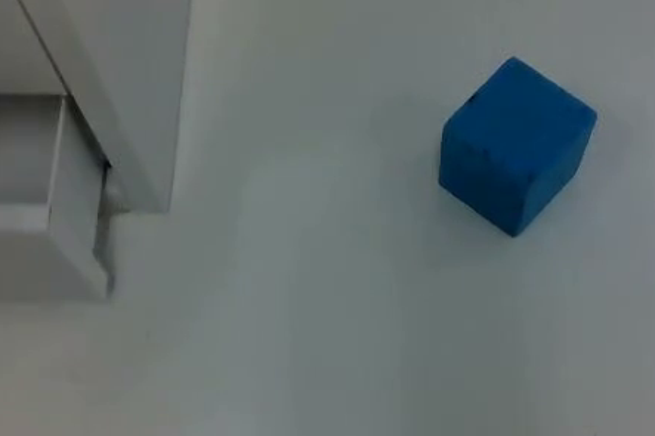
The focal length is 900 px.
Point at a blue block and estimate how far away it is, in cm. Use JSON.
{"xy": [515, 142], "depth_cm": 40.1}
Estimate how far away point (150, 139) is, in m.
0.423
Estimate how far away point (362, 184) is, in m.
0.457
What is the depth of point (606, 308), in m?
0.426
